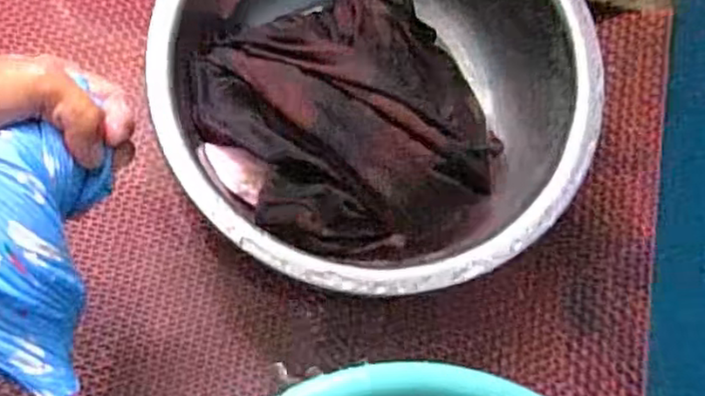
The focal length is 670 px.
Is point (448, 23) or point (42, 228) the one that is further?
point (448, 23)

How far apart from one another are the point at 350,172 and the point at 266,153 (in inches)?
2.50

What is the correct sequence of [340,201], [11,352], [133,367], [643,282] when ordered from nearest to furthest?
[11,352] → [340,201] → [133,367] → [643,282]

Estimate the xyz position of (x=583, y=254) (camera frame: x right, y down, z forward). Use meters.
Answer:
(0.187, 0.046, 0.590)

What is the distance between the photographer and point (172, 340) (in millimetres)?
522

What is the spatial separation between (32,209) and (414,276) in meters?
0.26

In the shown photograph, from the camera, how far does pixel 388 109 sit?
1.555 ft

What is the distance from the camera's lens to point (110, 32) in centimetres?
57.5

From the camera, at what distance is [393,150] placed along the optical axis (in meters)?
0.46

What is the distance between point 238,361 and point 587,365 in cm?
27.1

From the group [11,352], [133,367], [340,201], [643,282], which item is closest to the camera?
[11,352]

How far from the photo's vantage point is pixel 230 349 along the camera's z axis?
0.53 metres

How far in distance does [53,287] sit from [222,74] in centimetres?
23.4

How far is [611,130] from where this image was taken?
1.980ft

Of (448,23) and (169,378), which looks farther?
(448,23)

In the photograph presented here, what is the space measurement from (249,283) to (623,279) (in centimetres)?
29.9

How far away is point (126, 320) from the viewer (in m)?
0.52

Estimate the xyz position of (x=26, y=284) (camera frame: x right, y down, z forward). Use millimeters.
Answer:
(-161, 43, 313)

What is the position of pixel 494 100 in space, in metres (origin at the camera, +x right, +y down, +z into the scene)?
(0.120, -0.085, 0.604)

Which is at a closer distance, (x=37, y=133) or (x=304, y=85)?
(x=37, y=133)

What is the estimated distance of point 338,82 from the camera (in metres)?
0.48

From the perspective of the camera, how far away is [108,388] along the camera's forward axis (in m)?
0.50

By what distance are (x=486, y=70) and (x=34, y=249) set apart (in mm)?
416
